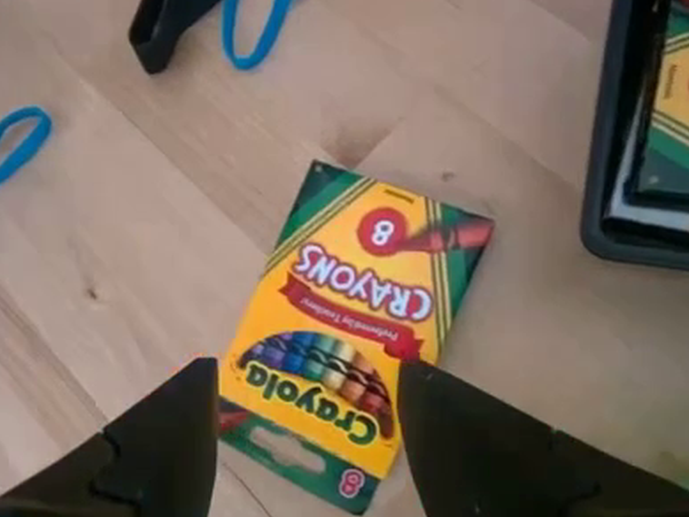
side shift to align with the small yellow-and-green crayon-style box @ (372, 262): 3 cm to the right
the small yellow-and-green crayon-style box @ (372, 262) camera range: 21 cm
